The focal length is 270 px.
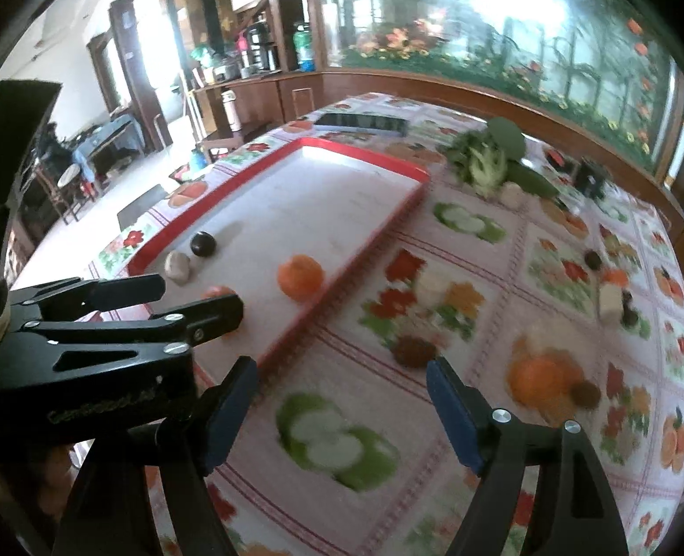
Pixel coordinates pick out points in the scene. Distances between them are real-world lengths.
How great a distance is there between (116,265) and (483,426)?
382mm

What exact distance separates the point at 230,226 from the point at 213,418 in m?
0.245

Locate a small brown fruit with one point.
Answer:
(586,393)

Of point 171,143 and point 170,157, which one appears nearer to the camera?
point 170,157

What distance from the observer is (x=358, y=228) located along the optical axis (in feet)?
0.851

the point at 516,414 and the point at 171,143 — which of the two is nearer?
the point at 516,414

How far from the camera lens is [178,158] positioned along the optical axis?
2.307 m

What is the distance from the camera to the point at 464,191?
0.296 metres

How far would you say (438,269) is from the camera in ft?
0.734

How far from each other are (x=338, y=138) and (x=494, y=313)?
0.359m

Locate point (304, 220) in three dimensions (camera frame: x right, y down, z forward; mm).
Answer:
(-38, -58, 271)

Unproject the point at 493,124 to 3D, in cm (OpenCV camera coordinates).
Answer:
(22.5, -23.0, 31.0)

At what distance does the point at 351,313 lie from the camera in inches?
8.02

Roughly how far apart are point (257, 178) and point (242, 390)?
0.299m

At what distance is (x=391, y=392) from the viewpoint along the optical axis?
0.540 feet

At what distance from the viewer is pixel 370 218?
26.9 cm

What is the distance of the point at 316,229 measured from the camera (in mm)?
262

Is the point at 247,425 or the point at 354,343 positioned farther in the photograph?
the point at 354,343
